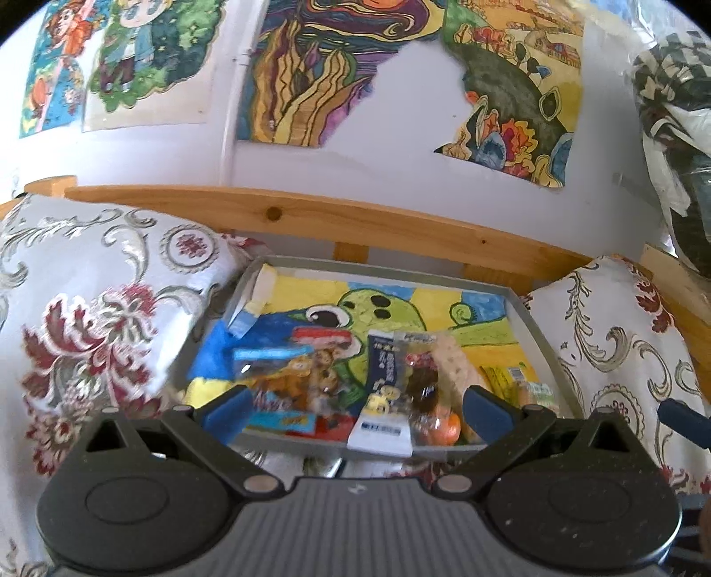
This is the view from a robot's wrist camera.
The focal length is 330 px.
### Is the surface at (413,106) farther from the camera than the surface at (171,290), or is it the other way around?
surface at (413,106)

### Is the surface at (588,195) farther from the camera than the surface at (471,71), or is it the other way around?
surface at (588,195)

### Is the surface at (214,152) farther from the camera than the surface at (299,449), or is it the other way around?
surface at (214,152)

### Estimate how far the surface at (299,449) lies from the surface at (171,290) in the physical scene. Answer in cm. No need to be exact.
20

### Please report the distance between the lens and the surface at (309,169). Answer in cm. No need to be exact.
45

